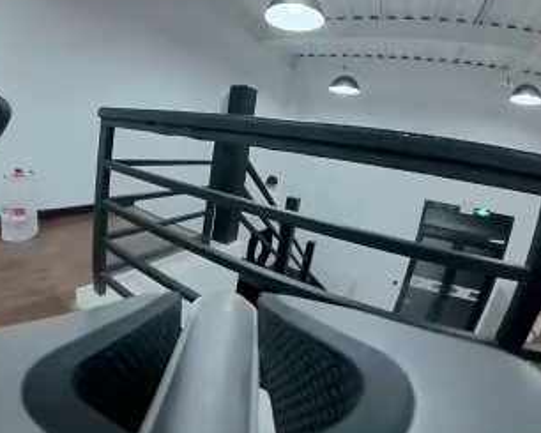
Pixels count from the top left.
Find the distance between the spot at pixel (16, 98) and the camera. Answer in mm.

1335 mm.

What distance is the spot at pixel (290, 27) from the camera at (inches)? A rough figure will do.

81 in.

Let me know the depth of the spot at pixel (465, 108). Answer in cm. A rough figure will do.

454 cm.

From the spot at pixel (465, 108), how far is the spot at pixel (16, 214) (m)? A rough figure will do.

6.83 m.

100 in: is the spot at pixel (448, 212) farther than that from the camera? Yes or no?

Yes.

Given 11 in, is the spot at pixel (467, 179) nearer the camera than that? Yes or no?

No.

